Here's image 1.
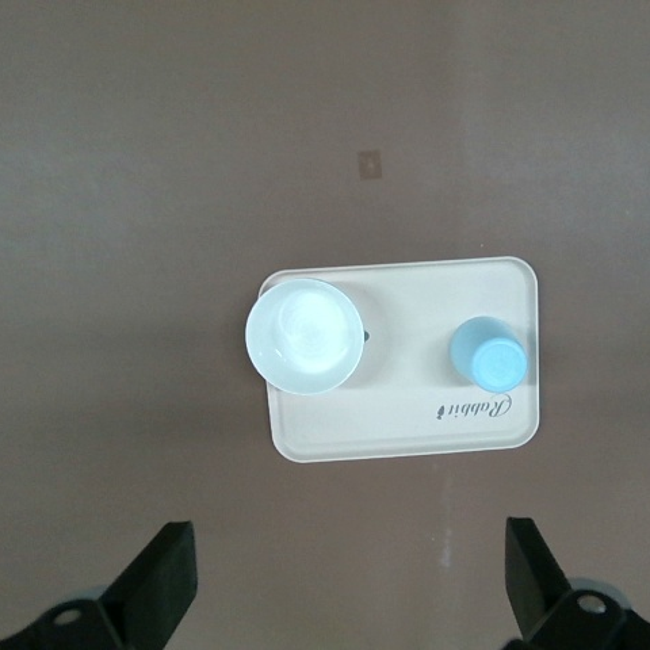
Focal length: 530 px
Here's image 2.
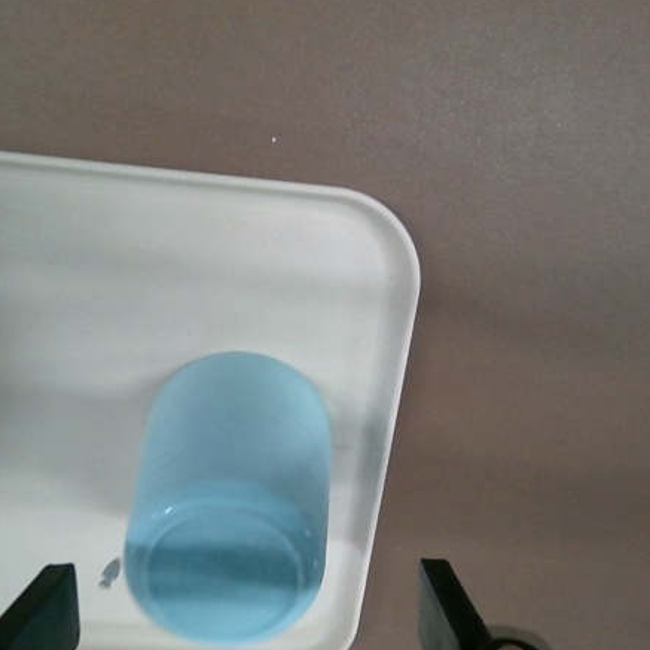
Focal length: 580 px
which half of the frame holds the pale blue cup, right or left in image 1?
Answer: right
